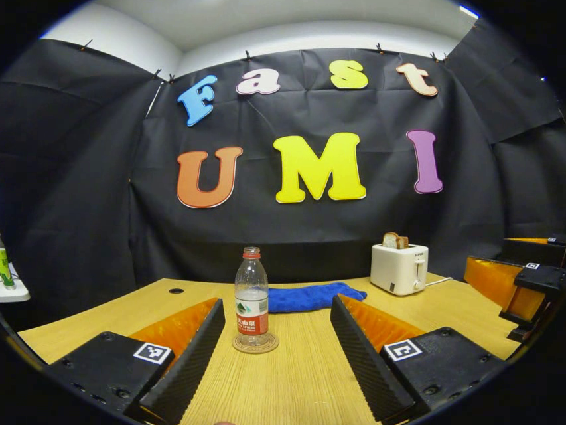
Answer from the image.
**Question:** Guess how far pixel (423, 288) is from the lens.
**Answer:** 48.1 cm.

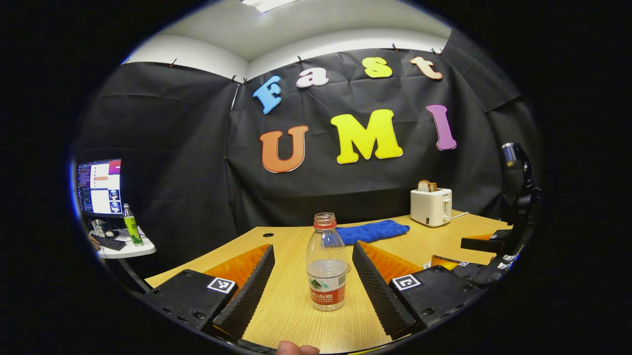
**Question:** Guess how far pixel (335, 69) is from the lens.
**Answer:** 80.1 cm.

